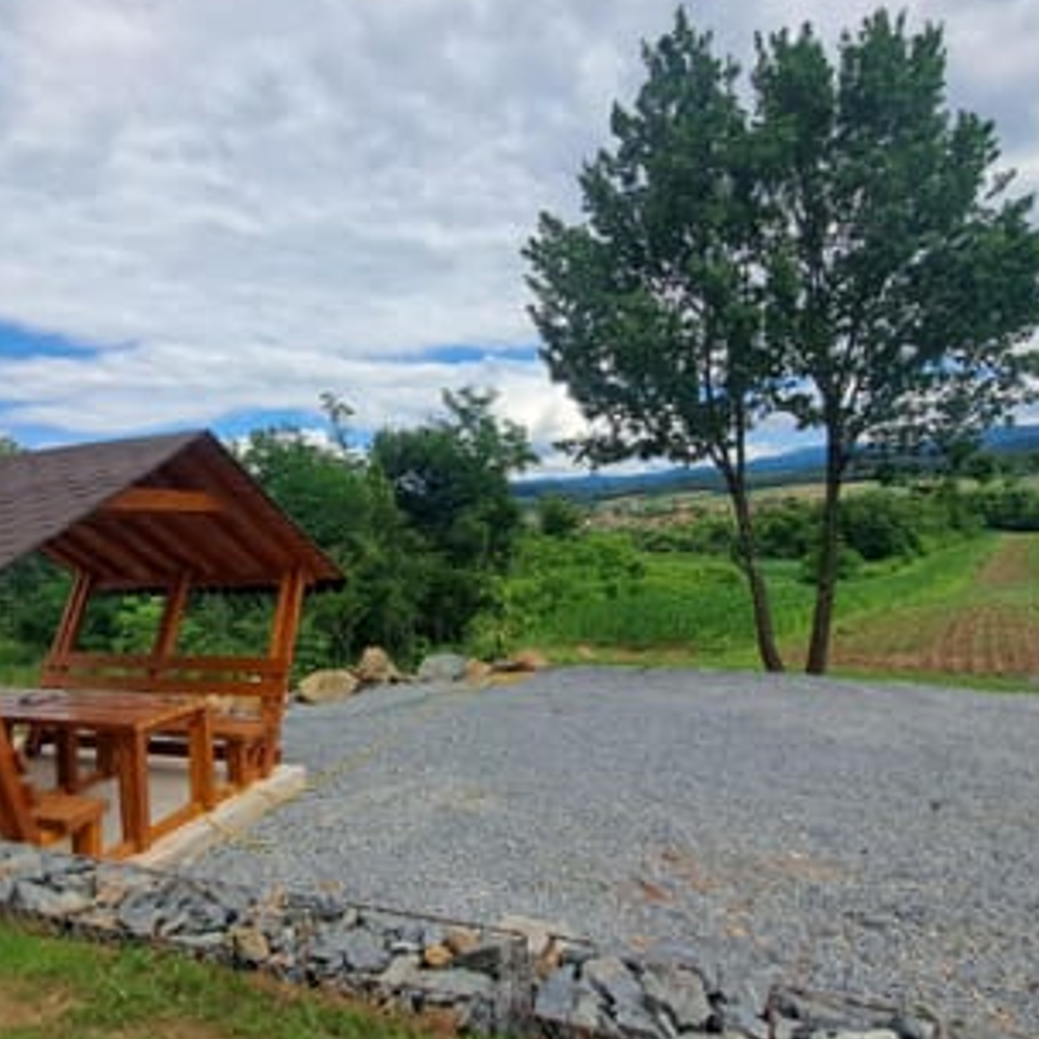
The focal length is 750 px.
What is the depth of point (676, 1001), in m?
2.621
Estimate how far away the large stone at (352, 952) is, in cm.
304.8
